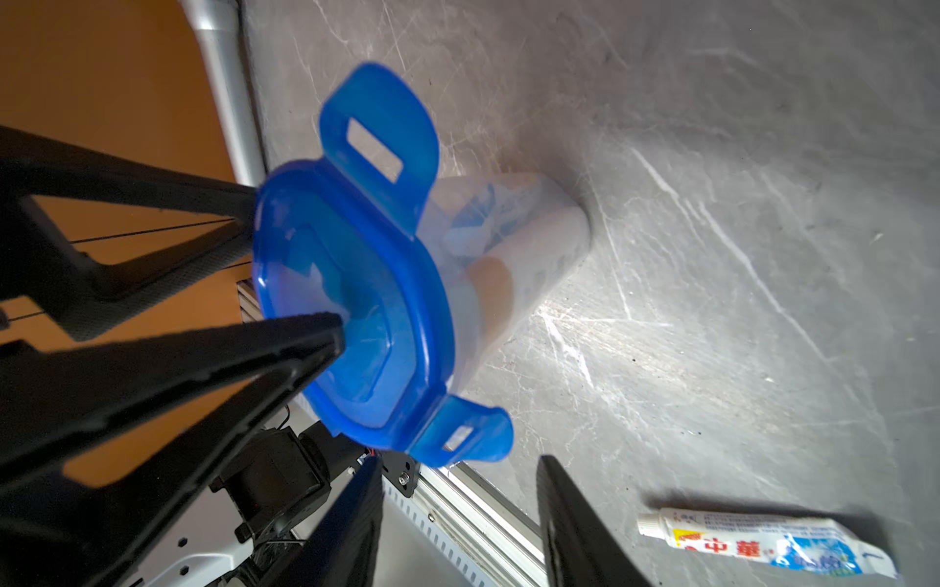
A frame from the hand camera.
What vertical correction in the tool frame aligns the tool tip with the toothpaste tube?
[A] down 9.4 cm [B] up 9.4 cm
Answer: [A] down 9.4 cm
Lateral shift needed to align the end effector with the blue lid?
[A] left 3.3 cm [B] right 3.3 cm
Answer: [A] left 3.3 cm
What depth does the camera see the blue lid at?
[A] 17.1 cm [B] 32.3 cm [C] 9.1 cm [D] 4.8 cm
Answer: [C] 9.1 cm
How far does the TCP still need to travel forward to reach the level of the toothpaste tube?
[A] 3.3 cm [B] 2.0 cm [C] 5.5 cm
Answer: [A] 3.3 cm
Which way must you shift to be aligned with the toothpaste tube: left or right?
[A] left [B] right
Answer: [B] right
Wrist camera view: which way, up or down, to aim the gripper at the blue lid?
[A] up [B] down
Answer: [A] up
